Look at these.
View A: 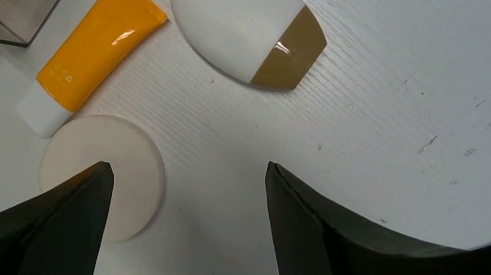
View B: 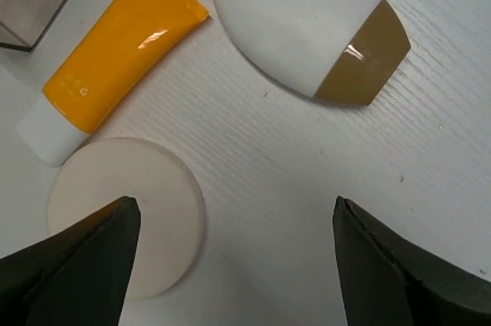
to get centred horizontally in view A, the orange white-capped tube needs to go right.
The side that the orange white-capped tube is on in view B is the left.
